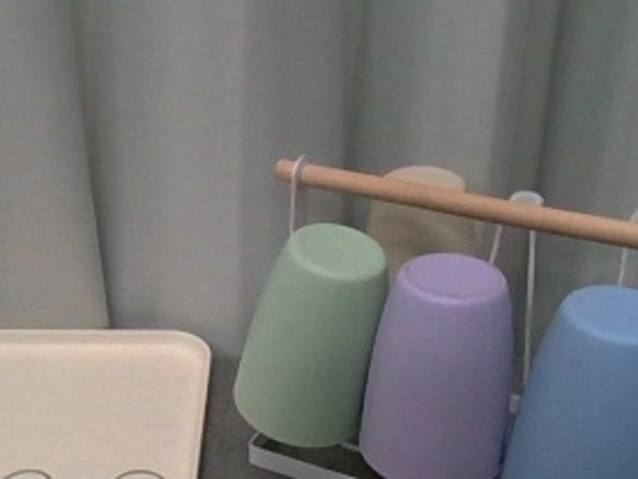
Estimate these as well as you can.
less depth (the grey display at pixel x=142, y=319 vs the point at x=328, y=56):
No grey display in view.
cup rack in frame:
Yes.
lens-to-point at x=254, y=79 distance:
23.3 in.
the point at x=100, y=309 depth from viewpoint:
27.0 in.
